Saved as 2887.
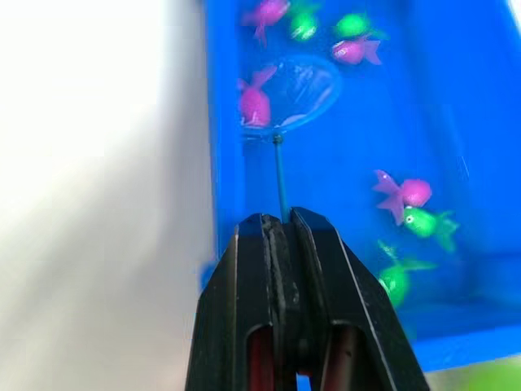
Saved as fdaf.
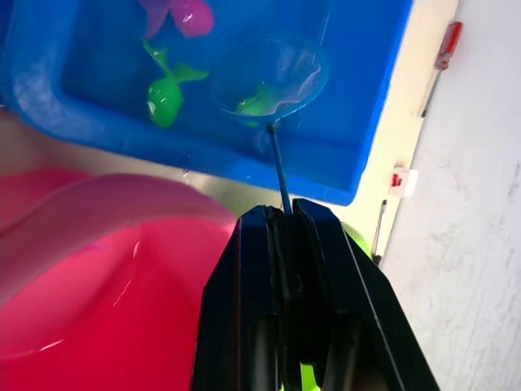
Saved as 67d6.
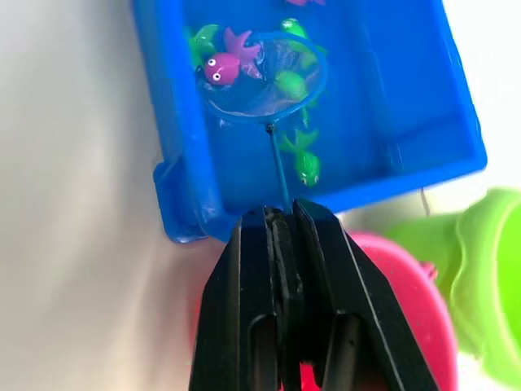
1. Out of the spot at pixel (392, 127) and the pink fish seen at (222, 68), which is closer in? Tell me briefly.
Going with the pink fish seen at (222, 68).
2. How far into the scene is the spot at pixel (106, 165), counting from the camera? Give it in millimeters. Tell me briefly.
It's roughly 189 millimetres from the lens.
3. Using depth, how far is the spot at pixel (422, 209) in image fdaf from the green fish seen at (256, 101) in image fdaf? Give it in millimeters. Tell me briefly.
approx 489 millimetres
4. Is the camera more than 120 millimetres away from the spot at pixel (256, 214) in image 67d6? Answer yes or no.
No.
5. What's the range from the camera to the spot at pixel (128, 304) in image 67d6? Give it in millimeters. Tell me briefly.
Estimated at 181 millimetres.
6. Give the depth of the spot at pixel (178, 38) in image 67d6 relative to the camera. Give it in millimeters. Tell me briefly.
Estimated at 135 millimetres.
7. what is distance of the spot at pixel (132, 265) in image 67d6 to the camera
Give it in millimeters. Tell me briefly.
I'd say 185 millimetres.
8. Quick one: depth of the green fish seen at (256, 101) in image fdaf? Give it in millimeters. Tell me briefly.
173 millimetres or so.
